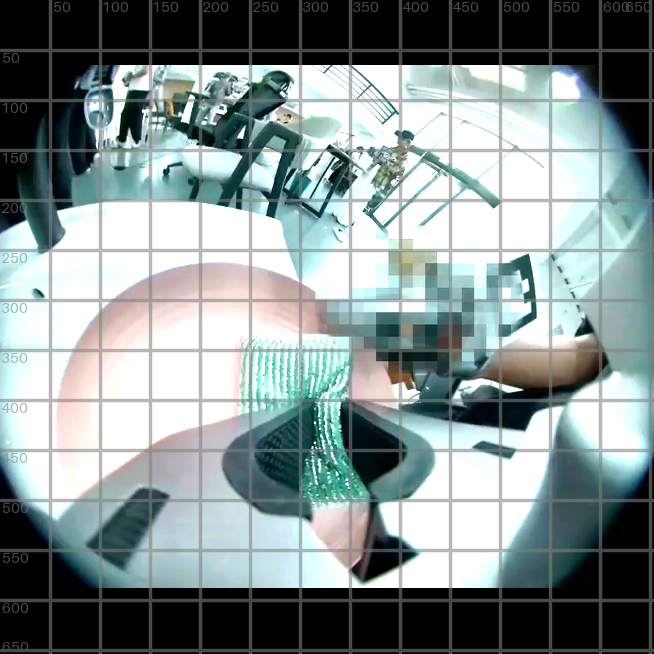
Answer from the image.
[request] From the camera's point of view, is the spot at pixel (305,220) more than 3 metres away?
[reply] No.
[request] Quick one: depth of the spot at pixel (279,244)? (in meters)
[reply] 0.22
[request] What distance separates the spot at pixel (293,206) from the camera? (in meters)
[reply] 1.45
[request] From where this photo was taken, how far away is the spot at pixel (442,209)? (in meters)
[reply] 2.44
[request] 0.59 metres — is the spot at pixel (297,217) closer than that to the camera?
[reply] No.
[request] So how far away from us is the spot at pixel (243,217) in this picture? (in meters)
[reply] 0.19
